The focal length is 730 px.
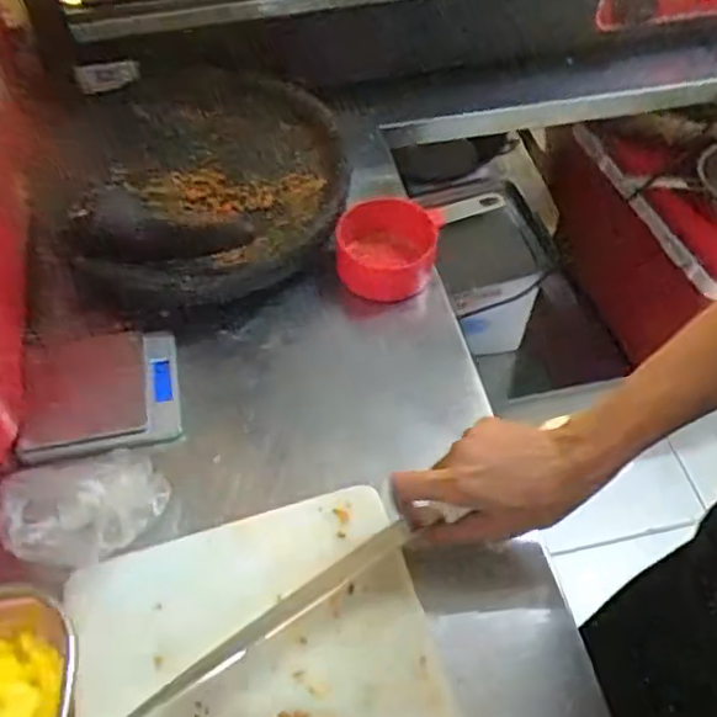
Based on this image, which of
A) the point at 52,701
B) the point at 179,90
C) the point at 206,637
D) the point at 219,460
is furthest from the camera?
the point at 179,90

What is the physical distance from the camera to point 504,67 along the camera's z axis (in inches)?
33.51

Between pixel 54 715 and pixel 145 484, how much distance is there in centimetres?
15.6

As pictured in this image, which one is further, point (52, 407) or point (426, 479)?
point (52, 407)

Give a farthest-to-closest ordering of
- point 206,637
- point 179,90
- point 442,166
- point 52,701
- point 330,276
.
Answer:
point 442,166
point 179,90
point 330,276
point 206,637
point 52,701

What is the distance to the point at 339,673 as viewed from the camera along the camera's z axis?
0.475 meters

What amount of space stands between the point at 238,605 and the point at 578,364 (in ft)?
3.915

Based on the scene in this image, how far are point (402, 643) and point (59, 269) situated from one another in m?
0.424

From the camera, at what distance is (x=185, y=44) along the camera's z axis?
2.457 ft

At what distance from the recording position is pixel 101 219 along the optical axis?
610mm

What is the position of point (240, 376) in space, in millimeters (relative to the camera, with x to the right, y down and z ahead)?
(-102, 15, 631)

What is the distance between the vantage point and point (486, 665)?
0.482 meters

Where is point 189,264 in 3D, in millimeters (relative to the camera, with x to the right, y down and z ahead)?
(-146, -81, 632)

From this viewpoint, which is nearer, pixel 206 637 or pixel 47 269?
pixel 206 637

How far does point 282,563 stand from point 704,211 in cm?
94.7

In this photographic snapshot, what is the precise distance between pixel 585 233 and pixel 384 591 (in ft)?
3.653

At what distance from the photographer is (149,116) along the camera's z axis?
75.0 centimetres

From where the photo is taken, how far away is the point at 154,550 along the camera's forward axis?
1.719 ft

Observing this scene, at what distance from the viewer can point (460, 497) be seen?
464mm

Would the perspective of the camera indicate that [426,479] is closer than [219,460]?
Yes

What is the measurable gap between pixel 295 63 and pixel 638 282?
3.162ft

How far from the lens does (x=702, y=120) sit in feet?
3.897

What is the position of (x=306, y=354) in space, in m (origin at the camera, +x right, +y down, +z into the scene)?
(-0.046, -0.004, 0.646)
